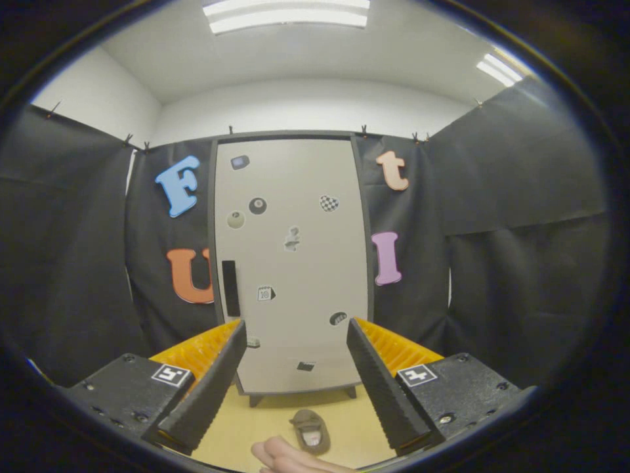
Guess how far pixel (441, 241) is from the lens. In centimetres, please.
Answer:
About 109.9 cm
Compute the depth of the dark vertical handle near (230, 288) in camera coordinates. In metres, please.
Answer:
About 0.452 m
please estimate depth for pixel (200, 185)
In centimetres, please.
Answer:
About 105.8 cm
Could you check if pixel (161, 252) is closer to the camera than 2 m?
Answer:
Yes
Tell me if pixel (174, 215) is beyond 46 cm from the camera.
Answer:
Yes
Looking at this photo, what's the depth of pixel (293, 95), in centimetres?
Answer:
About 153.2 cm
